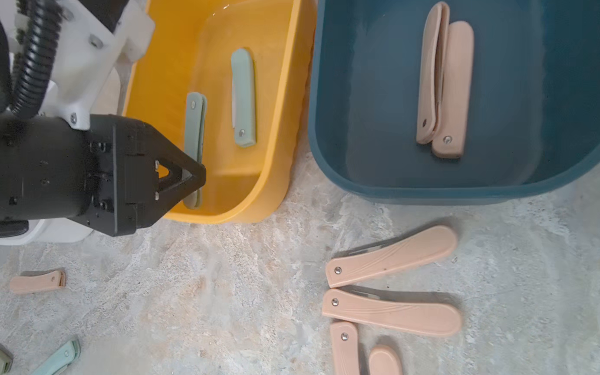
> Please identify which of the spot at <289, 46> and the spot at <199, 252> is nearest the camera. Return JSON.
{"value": "spot at <289, 46>"}
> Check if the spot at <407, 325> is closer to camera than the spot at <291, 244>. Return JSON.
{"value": true}
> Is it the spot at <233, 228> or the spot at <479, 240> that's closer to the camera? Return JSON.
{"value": "spot at <479, 240>"}
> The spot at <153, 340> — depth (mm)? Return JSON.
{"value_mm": 293}
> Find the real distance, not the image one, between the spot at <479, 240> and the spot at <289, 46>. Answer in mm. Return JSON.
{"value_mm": 192}
